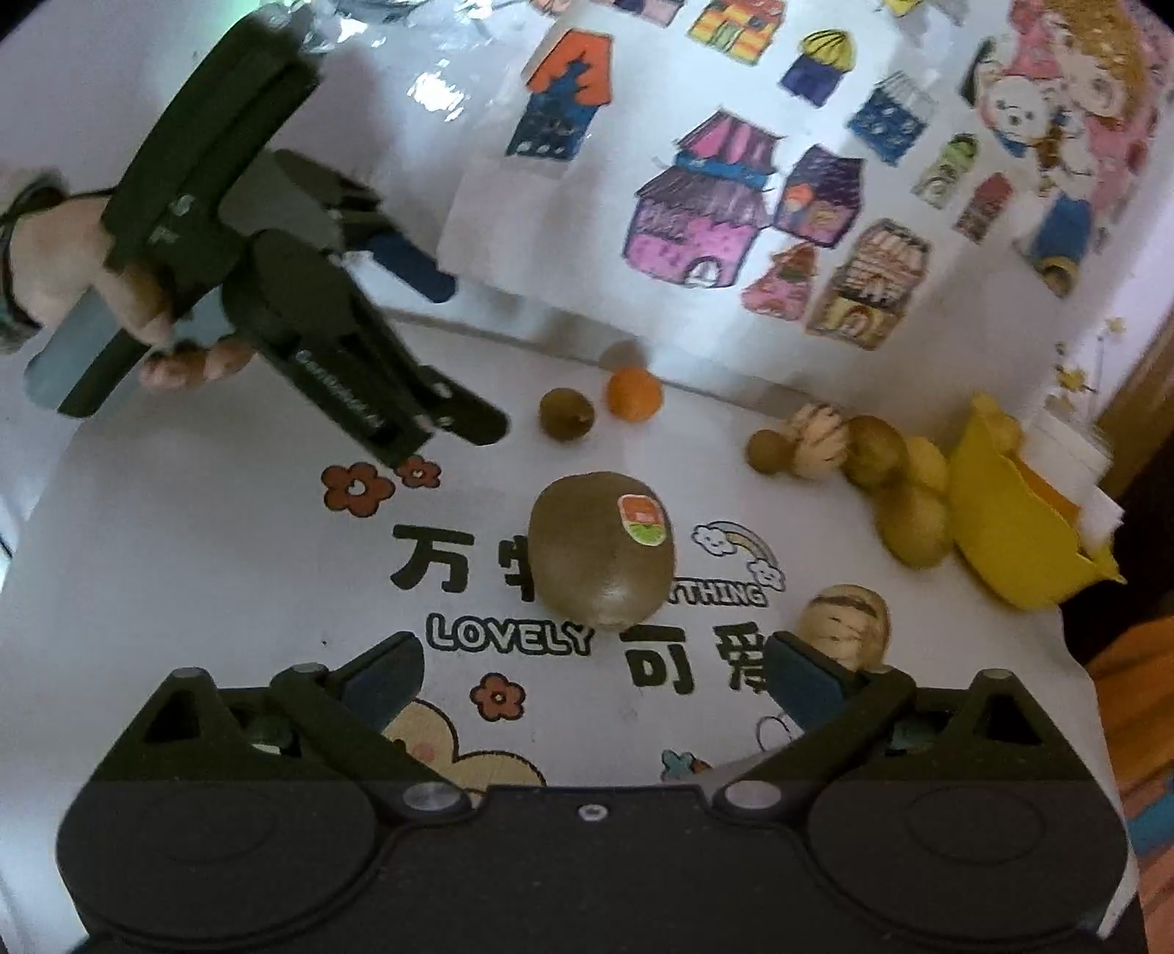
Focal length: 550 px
A person stands in front of the camera, facing it. Which of their hands, right or left, is nearer to the yellow bowl at (1012, 538)?
Left
Which side of the image centre is crowded by the yellow bowl at (1012, 538), right or left?
Right
